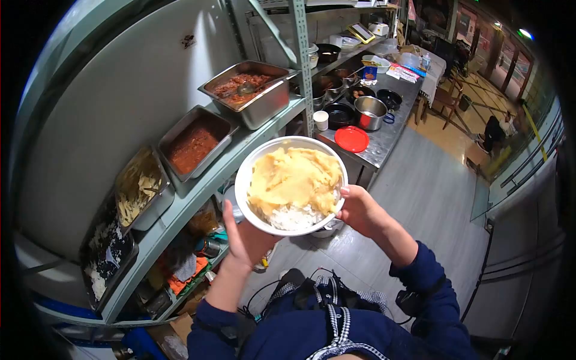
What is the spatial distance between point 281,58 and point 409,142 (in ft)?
5.688

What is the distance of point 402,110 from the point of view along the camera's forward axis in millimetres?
953

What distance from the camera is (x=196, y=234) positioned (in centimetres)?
84.5

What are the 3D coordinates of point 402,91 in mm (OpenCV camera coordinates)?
(856, -717, 1068)

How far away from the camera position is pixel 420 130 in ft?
6.113

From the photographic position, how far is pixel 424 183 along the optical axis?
56.23 inches

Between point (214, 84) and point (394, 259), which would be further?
point (214, 84)

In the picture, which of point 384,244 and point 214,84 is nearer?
point 384,244

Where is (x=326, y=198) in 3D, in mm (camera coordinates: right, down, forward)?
(52, 18, 259)

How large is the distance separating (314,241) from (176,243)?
101.6cm

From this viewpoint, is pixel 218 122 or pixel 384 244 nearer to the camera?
pixel 384 244

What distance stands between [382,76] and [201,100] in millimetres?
1294

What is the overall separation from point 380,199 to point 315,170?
1.563m

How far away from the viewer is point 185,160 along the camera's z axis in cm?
59.4

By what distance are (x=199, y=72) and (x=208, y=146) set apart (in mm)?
357

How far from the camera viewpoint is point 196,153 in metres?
0.601

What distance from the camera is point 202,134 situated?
25.15 inches

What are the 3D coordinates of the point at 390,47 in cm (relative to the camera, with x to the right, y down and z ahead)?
(87.1, -119.4, 106.5)

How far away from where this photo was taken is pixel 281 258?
1.452m

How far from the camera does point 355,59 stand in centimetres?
109.2

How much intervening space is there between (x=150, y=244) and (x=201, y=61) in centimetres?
75.4
